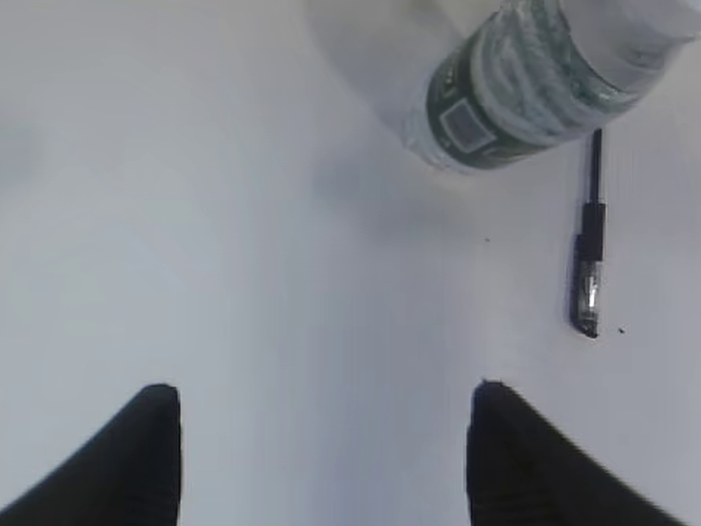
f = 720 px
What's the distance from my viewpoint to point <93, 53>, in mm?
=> 325 millimetres.
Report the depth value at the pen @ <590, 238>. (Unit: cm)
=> 37.4 centimetres.
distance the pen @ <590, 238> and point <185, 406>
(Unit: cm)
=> 21.6 centimetres.
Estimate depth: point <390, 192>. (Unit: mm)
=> 355 millimetres.
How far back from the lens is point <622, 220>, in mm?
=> 383 millimetres.
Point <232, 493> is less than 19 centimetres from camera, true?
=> Nope.
